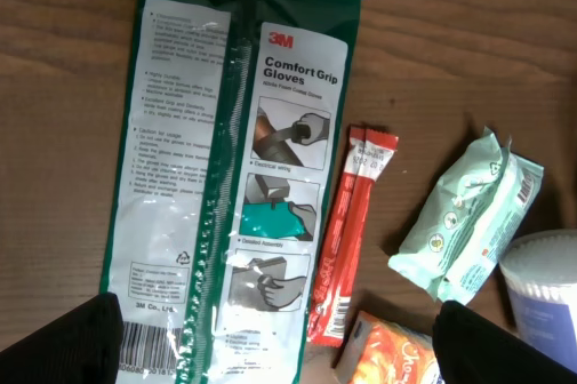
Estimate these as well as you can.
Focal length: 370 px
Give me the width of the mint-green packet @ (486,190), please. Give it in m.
0.069 m.

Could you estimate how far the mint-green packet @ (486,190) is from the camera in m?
0.260 m.

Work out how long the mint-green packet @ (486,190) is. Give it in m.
0.116 m.

